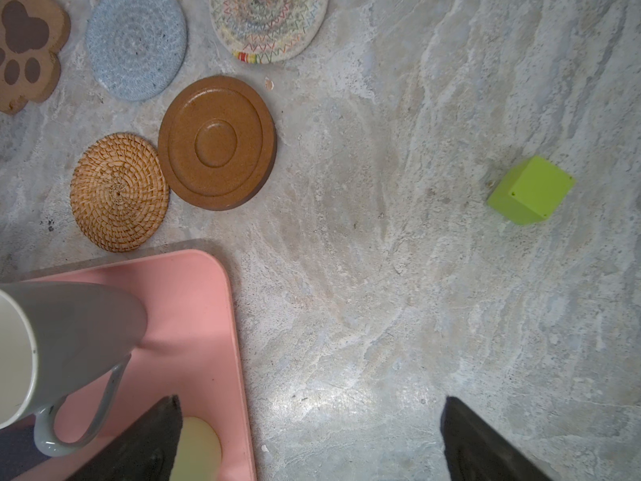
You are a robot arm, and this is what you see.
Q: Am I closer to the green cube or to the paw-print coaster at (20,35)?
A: green cube
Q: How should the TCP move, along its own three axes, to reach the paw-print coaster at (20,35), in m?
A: left by 0.304; up by 0.153; forward by 0.286
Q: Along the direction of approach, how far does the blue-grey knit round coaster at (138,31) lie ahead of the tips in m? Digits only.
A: 0.260
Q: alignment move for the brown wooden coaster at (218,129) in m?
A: left by 0.082; up by 0.073
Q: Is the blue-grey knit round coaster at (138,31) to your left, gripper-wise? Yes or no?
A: Yes
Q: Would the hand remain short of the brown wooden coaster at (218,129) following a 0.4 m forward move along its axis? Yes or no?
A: No
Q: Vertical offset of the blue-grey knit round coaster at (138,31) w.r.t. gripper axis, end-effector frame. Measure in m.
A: up by 0.151
